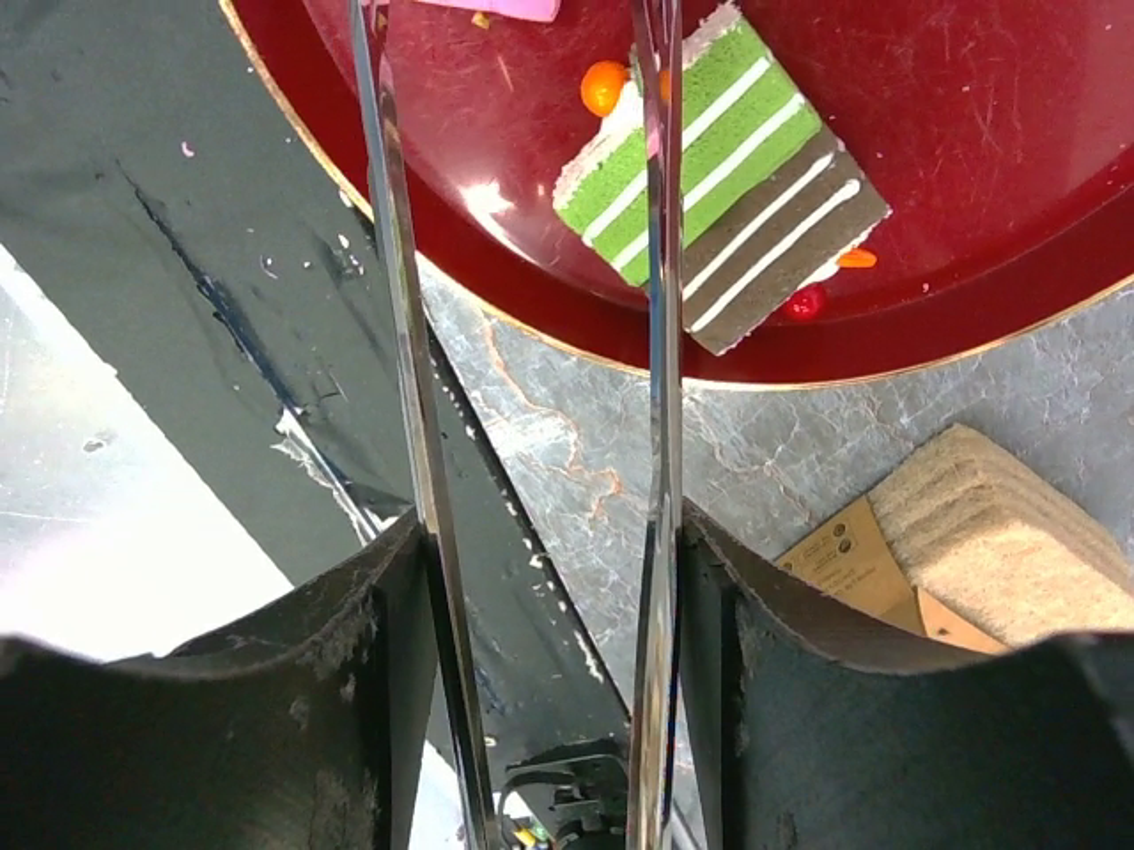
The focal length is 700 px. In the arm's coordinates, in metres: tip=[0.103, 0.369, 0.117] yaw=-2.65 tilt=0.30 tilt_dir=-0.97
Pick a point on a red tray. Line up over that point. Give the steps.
Red tray: at (986, 114)
Spot straight below the gripper: (562, 344)
Error right in the image ≈ 0.120 m
Error up in the image ≈ 0.064 m
Image right, in the arm's axes = (cos(yaw), sin(yaw)) = (cos(-2.65), sin(-2.65)) = (-0.882, -0.472)
Image up, in the arm's axes = (-sin(yaw), cos(yaw)) = (0.472, -0.882)
Move = error right · image right + error up · image up = 0.120 · (-0.882, -0.472) + 0.064 · (0.472, -0.882) = (-0.076, -0.113) m
Goal = tip + move = (0.103, 0.369) + (-0.076, -0.113) = (0.027, 0.256) m
Length of the move = √((-0.076)² + (-0.113)²) = 0.136 m
Already lined up (within 0.02 m)? 0.136 ≥ 0.02, so no
